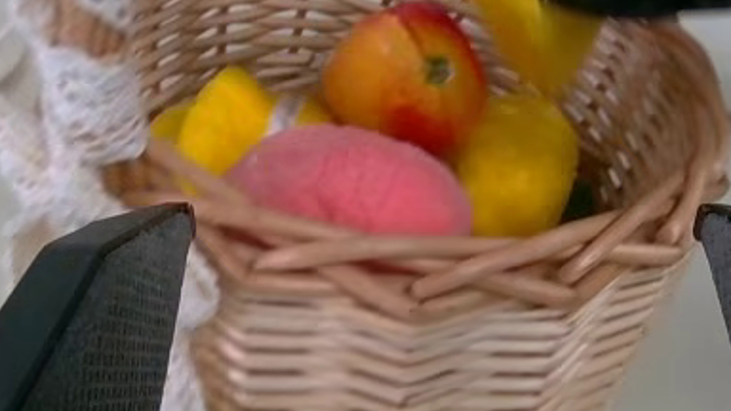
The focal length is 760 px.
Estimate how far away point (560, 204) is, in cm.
26.0
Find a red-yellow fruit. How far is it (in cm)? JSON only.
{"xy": [410, 69], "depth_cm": 22.8}
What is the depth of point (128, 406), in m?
0.079
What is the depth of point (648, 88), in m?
0.250
